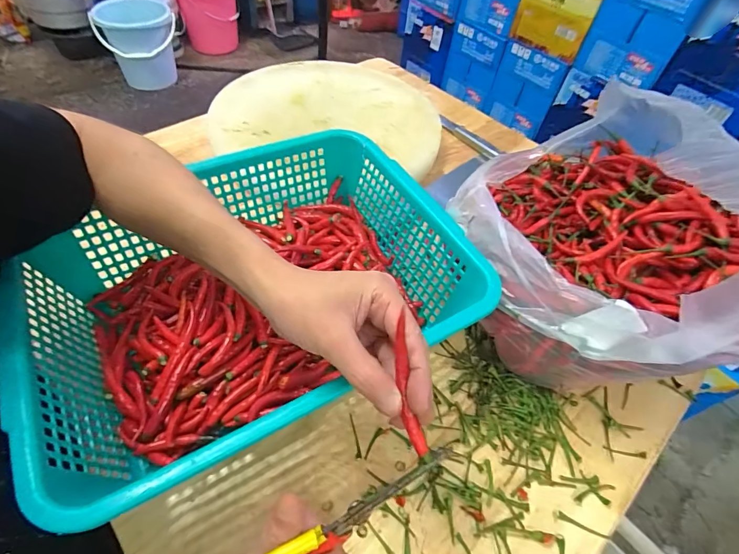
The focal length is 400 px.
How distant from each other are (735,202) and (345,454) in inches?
15.70

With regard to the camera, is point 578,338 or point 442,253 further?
point 442,253

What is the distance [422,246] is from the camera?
445 millimetres

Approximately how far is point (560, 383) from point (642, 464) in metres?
0.105

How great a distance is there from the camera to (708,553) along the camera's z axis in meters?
1.026

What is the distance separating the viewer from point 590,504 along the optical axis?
37.5cm

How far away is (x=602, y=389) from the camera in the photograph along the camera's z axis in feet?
1.437

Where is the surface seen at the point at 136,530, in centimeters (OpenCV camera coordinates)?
(-19.0, 20.6, 33.0)

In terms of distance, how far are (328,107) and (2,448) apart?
60.9 centimetres

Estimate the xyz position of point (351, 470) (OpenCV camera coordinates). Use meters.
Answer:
(-0.017, 0.176, 0.373)

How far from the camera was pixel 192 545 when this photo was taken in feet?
1.080

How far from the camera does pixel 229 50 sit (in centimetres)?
239.8

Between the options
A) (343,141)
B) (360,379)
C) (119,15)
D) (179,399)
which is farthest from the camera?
(119,15)

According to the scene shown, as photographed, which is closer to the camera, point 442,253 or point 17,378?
point 17,378

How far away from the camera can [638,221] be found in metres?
0.466

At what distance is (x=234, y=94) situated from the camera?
26.98 inches

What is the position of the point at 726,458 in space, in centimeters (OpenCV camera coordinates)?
(101.3, 51.6, 118.8)

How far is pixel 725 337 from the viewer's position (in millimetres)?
332

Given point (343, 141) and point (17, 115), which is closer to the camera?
point (17, 115)

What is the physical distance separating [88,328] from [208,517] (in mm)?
220

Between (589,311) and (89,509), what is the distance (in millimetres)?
388

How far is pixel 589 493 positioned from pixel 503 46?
4.515ft

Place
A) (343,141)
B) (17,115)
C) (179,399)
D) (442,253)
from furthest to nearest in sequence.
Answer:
1. (343,141)
2. (442,253)
3. (179,399)
4. (17,115)
